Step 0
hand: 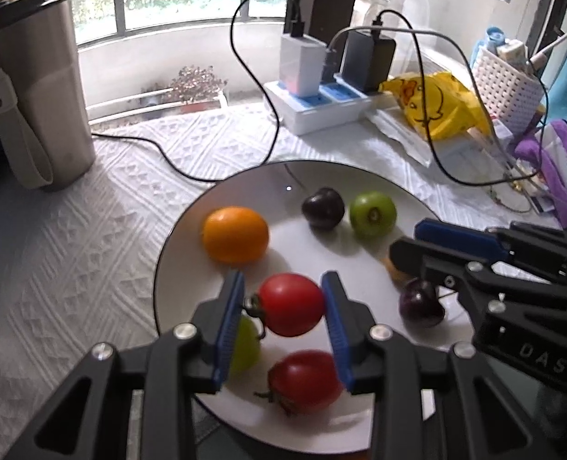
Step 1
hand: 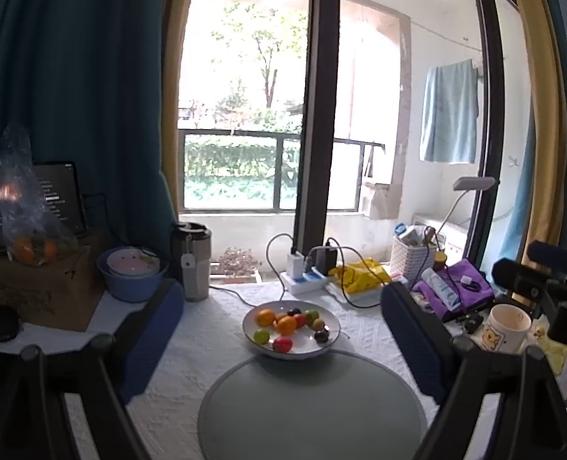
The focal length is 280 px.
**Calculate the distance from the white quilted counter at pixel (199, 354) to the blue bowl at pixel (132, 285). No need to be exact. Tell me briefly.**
~8 in

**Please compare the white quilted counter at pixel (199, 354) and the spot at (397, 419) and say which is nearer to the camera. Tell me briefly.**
Looks like the spot at (397, 419).

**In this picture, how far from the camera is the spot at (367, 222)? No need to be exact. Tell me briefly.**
Its depth is about 95 in.

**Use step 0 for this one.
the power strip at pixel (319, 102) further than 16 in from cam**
no

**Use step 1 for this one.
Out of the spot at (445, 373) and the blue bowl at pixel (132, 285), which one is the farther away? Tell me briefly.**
The blue bowl at pixel (132, 285).

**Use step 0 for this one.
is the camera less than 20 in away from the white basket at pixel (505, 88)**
yes

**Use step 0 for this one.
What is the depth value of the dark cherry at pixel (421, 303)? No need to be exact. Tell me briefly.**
About 5 in from the camera.

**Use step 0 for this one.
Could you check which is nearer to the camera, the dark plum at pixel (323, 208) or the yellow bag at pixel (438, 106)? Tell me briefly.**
I'd say the dark plum.

